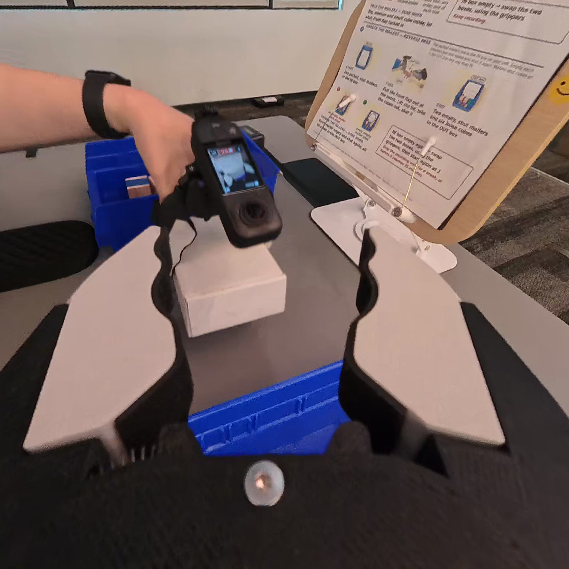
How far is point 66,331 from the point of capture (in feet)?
0.264

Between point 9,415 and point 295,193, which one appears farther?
point 295,193

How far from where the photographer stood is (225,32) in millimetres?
2597

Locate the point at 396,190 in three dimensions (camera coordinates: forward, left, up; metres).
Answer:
(0.425, -0.140, 0.122)

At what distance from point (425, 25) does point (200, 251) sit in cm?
37.7

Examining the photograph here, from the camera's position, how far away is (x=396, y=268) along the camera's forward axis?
103 millimetres

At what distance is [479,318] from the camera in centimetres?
8.8

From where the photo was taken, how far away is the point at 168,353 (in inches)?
3.01

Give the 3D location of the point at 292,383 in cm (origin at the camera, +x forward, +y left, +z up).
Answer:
(29.6, -0.6, -7.9)

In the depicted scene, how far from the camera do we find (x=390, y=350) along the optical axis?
3.12 inches

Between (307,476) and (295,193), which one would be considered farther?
(295,193)

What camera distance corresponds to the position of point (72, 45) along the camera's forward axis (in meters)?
2.197

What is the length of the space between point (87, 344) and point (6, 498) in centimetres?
3.0

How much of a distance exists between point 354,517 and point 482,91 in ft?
1.386

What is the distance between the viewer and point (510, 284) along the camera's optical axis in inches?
21.56

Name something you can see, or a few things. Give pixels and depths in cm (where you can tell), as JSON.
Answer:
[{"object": "grey table", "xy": [29, 180], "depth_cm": 64.5}, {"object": "brown cube", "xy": [139, 187]}, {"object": "instruction board", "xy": [480, 35], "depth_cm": 33.8}, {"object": "white stand", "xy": [342, 224], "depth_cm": 61.5}]

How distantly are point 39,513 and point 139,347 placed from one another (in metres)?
0.031
